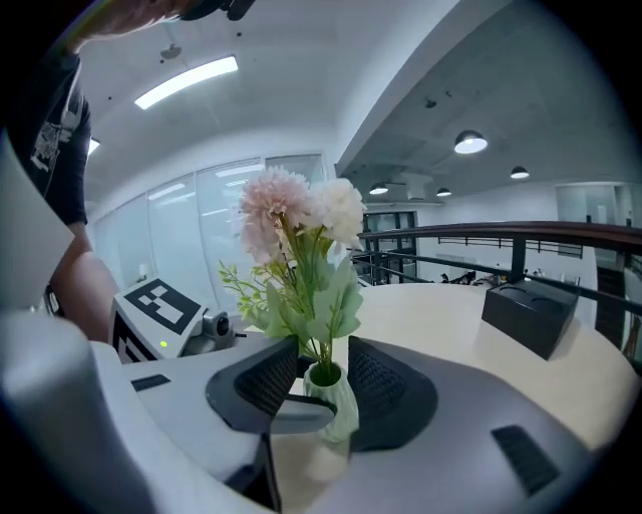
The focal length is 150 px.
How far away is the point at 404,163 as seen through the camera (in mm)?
3781

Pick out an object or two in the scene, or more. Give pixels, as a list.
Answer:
- green stems [322,351]

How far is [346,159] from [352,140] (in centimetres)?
45.0

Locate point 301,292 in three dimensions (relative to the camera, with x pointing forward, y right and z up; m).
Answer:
(0.099, -0.013, -0.022)

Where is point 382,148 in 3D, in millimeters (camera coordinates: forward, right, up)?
(3144, 1541, 2797)

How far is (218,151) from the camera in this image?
1767 millimetres

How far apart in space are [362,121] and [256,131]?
1646 millimetres

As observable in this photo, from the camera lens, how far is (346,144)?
165.7 centimetres

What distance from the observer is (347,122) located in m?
1.507

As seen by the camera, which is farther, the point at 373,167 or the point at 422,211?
the point at 422,211

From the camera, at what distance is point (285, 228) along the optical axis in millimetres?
94

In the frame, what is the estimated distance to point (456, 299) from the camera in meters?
0.382

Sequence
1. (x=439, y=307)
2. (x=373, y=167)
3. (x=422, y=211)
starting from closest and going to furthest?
1. (x=439, y=307)
2. (x=373, y=167)
3. (x=422, y=211)

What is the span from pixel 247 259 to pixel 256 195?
2.302 metres

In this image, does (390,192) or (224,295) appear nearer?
(224,295)

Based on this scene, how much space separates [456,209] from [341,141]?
15.808ft

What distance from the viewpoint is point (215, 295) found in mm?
2121

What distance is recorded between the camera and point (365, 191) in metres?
3.928
